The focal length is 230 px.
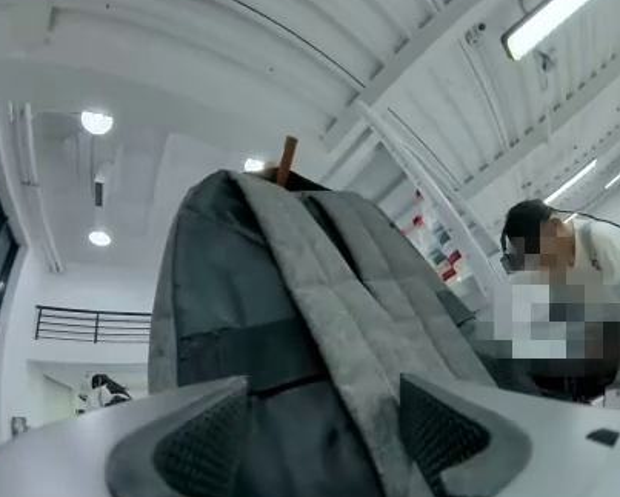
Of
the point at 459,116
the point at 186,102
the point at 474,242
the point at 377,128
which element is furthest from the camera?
the point at 459,116

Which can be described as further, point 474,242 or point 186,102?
point 186,102

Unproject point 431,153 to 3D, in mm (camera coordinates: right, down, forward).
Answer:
(1145, -935, 1994)

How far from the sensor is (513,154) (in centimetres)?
205.4

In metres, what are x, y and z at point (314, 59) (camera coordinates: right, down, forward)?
(0.012, -1.123, 1.186)

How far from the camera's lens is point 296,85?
129.5 centimetres

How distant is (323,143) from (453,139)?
1.30 meters

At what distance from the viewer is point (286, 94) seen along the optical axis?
133.2 cm

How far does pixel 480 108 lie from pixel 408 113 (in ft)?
2.58

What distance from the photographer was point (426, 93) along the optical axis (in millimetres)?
1487

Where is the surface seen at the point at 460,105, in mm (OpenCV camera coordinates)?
(1248, -1247, 1599)

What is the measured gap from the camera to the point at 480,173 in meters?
2.34

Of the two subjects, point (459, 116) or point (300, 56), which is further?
point (459, 116)

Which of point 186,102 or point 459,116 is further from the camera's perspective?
point 459,116

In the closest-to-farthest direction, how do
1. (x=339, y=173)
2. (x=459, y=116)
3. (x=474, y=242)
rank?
(x=474, y=242)
(x=339, y=173)
(x=459, y=116)

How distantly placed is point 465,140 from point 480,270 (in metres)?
2.33

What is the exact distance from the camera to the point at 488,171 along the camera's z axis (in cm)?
226.8

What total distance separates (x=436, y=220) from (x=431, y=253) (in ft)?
0.35

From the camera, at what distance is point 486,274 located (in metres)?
0.30

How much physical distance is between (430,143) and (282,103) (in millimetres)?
1370

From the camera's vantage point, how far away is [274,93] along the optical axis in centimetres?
130.4

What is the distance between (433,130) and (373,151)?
1677 mm

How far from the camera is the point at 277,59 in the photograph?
1141mm
